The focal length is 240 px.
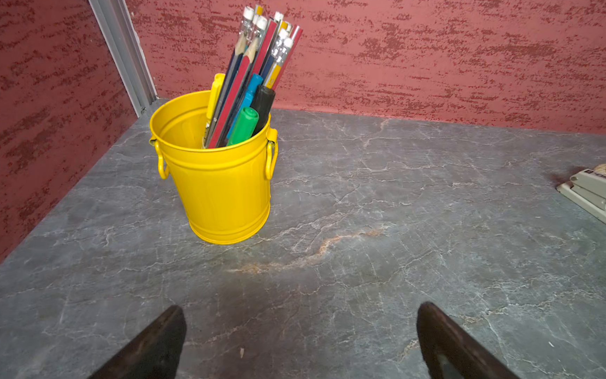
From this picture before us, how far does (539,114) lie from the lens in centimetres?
45.5

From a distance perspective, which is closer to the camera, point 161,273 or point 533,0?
point 161,273

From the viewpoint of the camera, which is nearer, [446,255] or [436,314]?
[436,314]

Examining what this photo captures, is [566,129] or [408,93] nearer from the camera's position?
[408,93]

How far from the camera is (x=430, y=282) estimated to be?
0.237 meters

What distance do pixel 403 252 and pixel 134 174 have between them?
1.102 feet

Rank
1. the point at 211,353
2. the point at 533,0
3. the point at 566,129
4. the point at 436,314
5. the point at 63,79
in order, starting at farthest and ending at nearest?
the point at 566,129 > the point at 533,0 > the point at 63,79 > the point at 211,353 > the point at 436,314

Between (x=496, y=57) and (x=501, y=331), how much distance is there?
39.4 cm

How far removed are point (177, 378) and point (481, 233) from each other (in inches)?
13.03

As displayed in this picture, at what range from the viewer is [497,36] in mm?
365

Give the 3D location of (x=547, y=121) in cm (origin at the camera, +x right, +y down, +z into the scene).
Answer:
(48.2, -12.7, 46.3)

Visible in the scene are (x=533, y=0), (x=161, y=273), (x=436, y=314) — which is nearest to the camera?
(x=436, y=314)

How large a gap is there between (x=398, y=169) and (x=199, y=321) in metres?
0.301

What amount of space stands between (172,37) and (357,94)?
337mm

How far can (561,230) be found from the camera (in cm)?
29.3

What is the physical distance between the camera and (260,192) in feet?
0.753

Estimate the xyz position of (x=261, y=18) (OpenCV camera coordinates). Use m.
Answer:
(-0.028, -0.107, 0.153)

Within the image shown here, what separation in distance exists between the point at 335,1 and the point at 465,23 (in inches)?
8.04

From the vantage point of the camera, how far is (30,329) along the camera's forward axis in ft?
0.611

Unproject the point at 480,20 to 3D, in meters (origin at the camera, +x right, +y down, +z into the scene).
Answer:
(0.271, -0.242, 0.352)

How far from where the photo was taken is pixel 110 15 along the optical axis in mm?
345

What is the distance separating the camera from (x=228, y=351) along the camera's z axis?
0.612 feet

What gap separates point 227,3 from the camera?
1.158ft
